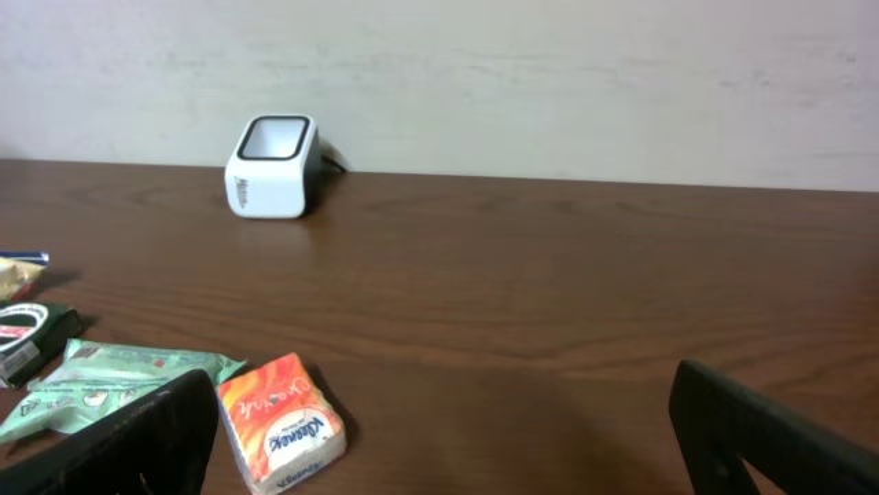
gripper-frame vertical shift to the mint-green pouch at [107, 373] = 11.5 centimeters down
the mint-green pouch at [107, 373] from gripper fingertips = 27.5 centimeters
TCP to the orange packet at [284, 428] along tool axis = 10.4 centimeters
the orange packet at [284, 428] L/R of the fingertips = left
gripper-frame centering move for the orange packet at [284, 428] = 8.1 centimeters left, then 11.7 centimeters down
